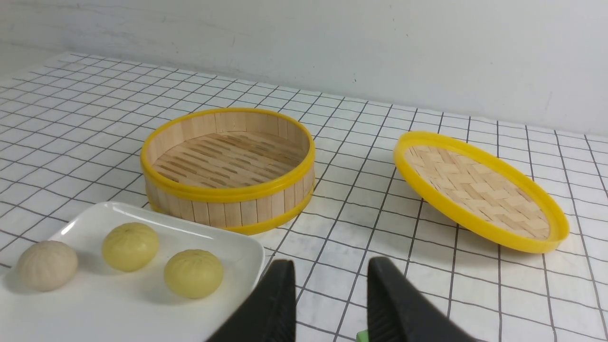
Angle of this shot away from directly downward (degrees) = 58
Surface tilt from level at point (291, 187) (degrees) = 89
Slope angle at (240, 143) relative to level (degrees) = 2
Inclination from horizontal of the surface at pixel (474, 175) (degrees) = 20
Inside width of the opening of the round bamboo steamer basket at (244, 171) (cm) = 21.3
